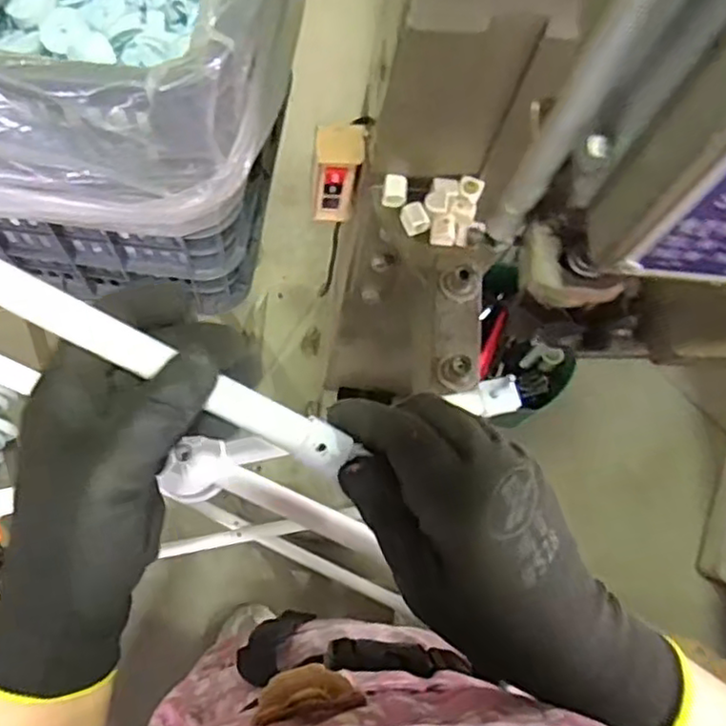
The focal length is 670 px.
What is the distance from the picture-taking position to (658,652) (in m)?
0.282

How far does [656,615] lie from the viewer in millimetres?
1489

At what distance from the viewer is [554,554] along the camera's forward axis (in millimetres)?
262

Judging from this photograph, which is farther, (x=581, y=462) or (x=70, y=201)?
(x=581, y=462)

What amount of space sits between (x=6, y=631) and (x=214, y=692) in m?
0.251

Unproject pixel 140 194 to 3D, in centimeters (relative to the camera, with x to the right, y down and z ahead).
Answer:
(-19.5, -14.6, 56.9)

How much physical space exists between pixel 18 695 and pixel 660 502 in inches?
60.99

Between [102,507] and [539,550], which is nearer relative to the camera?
[102,507]

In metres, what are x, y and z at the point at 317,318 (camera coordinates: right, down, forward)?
(-0.104, -0.094, 1.456)

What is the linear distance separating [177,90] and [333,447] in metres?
0.313

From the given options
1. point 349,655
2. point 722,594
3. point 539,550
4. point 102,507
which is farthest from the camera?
point 722,594

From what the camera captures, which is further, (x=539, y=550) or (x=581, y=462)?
(x=581, y=462)

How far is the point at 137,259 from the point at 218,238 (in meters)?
0.108

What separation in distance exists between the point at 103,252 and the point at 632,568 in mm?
1324

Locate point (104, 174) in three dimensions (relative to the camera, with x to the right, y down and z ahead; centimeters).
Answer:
(-21.8, -15.7, 54.4)

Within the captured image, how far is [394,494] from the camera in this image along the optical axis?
26.5cm

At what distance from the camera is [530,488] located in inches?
10.47

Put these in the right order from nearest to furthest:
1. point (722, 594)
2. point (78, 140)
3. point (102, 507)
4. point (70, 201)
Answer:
point (102, 507)
point (78, 140)
point (70, 201)
point (722, 594)

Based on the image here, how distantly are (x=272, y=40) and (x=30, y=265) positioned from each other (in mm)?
397

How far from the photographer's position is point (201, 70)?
0.456 meters

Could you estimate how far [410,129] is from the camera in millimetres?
600

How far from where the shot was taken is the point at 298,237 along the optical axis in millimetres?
1607

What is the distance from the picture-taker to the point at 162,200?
572 mm
